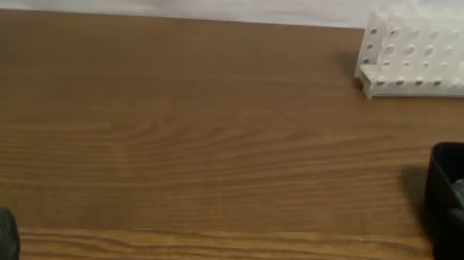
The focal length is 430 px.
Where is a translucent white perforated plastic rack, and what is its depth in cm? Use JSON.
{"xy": [439, 52], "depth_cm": 45.5}
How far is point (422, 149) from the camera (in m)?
0.403
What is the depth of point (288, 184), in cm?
35.2
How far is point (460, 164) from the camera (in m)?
0.341
